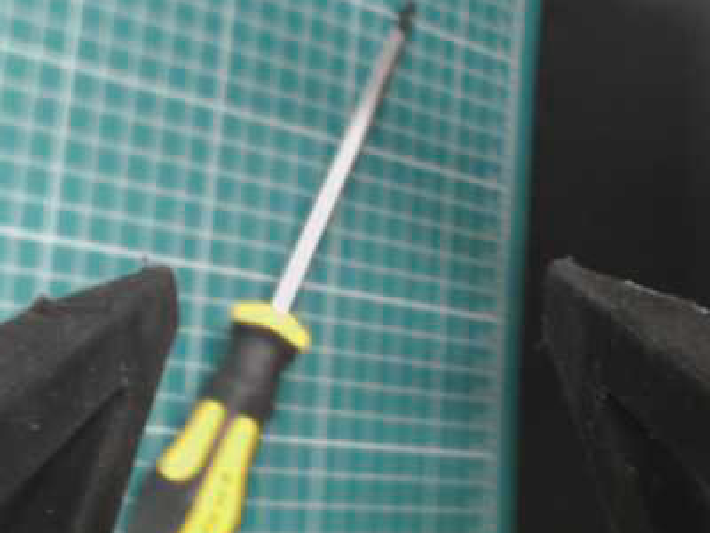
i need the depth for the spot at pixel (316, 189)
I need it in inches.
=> 14
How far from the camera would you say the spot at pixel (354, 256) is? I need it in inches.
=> 15
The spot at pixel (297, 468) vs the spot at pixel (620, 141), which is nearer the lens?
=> spot at pixel (297, 468)
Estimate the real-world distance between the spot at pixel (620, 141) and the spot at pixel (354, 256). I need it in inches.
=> 6
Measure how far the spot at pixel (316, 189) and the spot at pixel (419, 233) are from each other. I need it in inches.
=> 2
